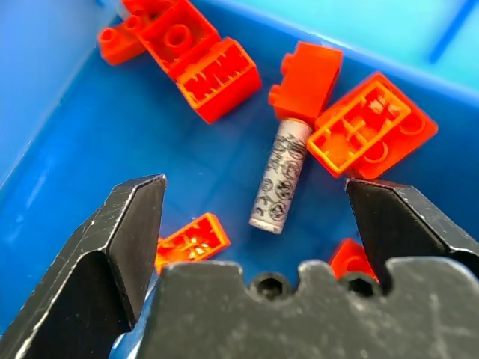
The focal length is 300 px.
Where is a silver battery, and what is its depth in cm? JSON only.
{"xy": [287, 158], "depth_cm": 12.2}
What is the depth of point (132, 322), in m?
0.069
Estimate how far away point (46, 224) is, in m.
0.155
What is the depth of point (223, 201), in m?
0.137
